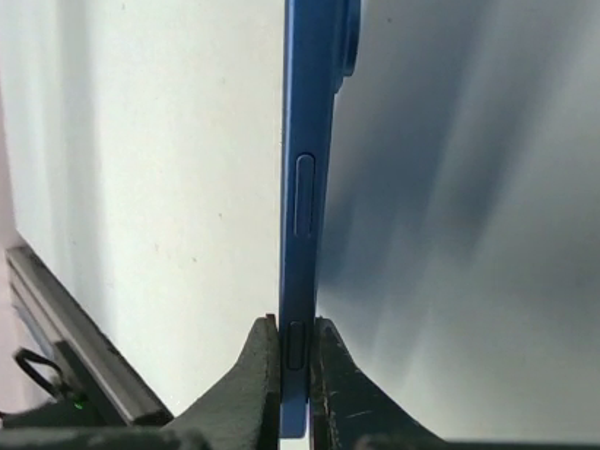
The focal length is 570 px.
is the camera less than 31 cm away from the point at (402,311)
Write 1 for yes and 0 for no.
1
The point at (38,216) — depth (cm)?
I'd say 51.6 cm.
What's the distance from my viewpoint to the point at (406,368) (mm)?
Around 166 mm.
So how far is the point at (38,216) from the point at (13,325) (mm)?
239 mm
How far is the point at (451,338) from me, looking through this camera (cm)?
The camera is 15.1 cm from the point at (451,338).
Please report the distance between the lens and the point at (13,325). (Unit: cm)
I'd say 68.4 cm.
